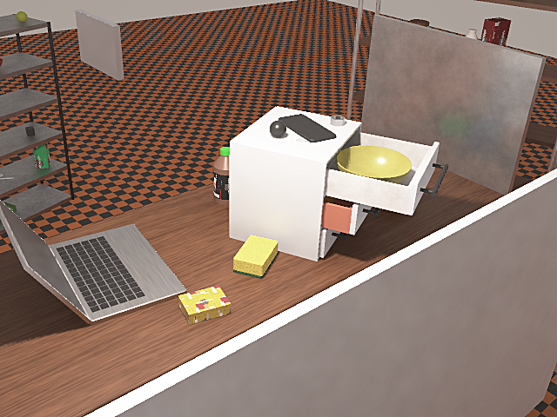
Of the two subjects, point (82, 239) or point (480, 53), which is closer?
point (82, 239)

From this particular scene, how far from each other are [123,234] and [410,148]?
72.3 cm

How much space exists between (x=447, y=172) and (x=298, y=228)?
2.263ft

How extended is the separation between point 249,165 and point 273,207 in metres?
0.112

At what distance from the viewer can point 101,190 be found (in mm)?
2951

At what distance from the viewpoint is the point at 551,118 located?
4.101 meters

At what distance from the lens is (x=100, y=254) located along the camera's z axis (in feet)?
4.593

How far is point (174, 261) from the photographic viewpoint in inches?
55.45

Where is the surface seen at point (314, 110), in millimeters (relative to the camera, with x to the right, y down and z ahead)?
(237, -643, 4032)

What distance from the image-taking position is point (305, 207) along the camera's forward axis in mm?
1381

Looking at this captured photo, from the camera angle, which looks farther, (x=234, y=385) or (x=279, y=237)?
(x=279, y=237)

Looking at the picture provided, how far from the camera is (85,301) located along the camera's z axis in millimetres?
1251

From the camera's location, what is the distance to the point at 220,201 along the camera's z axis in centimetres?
165.0

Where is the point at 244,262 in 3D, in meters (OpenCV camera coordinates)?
(-0.076, 0.120, 1.359)

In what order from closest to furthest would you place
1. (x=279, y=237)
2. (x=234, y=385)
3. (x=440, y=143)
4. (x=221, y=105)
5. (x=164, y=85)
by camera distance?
(x=234, y=385) < (x=279, y=237) < (x=440, y=143) < (x=221, y=105) < (x=164, y=85)

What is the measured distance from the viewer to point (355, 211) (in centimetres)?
134.4

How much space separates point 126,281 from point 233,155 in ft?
1.194
